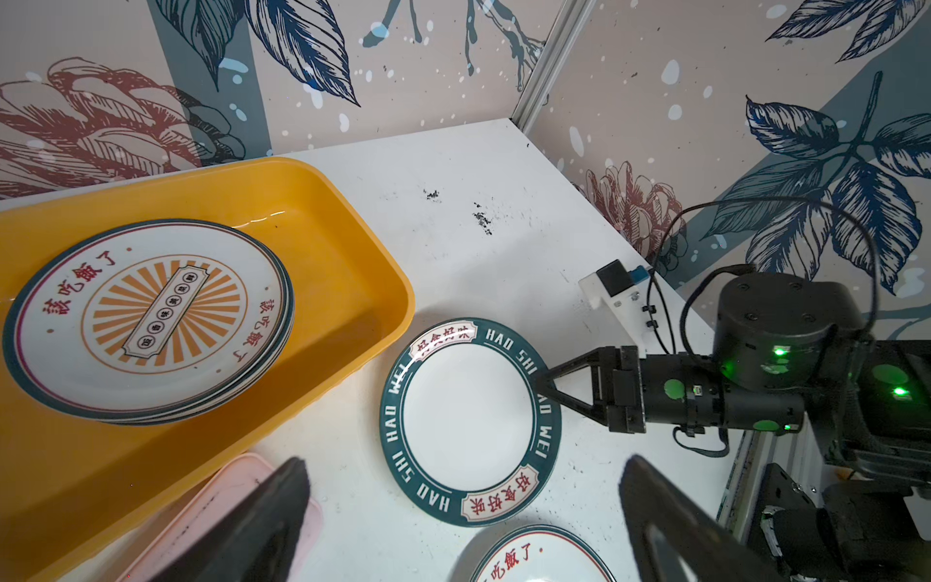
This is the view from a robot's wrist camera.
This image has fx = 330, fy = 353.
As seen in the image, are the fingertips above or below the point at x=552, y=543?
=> above
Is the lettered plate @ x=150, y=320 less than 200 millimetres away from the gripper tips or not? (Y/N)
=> N
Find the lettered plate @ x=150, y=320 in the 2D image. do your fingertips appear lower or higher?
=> lower
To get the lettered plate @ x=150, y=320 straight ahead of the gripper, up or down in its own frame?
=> down
